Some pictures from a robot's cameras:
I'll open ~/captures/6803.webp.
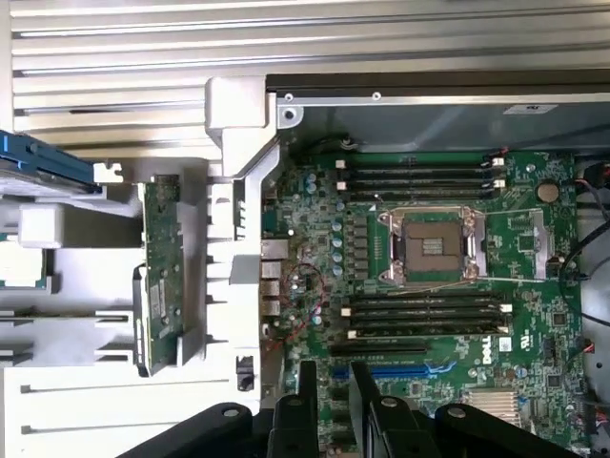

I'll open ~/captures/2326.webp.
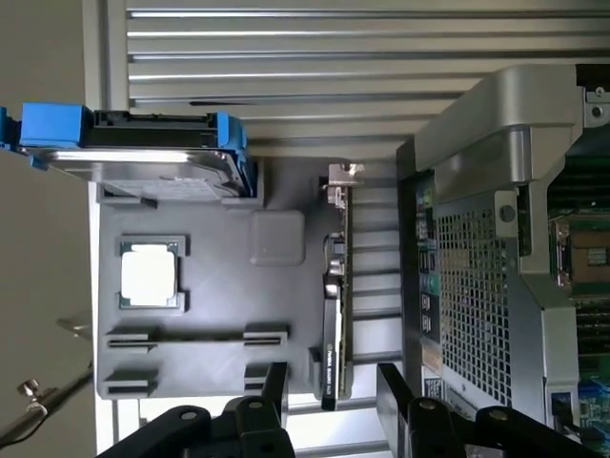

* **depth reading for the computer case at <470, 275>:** 9.5 inches
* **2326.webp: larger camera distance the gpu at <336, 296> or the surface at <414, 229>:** The surface at <414, 229>
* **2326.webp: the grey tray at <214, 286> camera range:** 12.8 inches
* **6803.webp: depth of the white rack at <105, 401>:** 14.8 inches
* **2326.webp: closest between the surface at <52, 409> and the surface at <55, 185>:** The surface at <52, 409>
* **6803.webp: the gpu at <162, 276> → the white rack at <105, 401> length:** 6.7 inches
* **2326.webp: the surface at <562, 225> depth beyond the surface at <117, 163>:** 5.8 inches
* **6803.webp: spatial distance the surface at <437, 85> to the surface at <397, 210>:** 6.3 inches
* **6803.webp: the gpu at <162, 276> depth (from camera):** 12.2 inches
